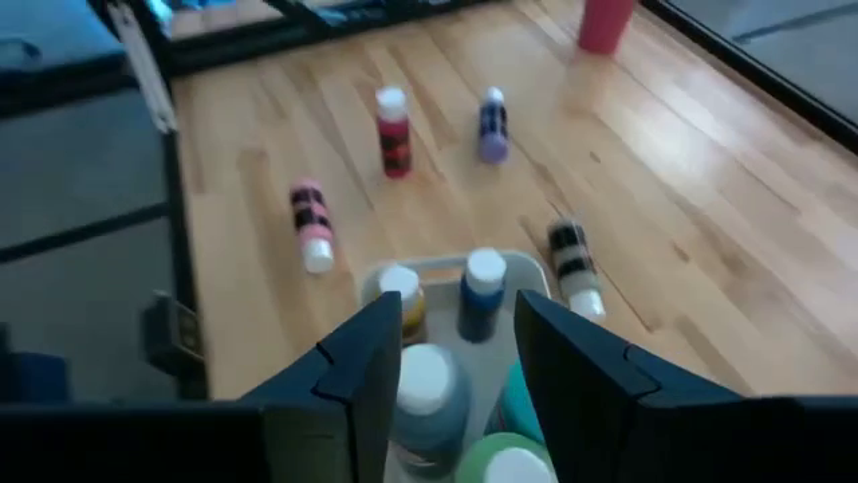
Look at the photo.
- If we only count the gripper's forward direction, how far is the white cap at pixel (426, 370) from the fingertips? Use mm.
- roughly 77 mm
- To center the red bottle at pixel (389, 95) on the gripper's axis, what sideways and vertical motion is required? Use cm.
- 4.7 cm to the left, 3.6 cm up
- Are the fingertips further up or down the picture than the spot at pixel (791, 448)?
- up
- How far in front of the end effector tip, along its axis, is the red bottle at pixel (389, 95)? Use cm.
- roughly 34.6 cm
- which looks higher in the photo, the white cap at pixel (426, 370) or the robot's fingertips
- the robot's fingertips
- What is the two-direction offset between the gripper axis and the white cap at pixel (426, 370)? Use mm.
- 11 mm to the left, 77 mm down
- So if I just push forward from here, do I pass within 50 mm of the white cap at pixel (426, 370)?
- nope
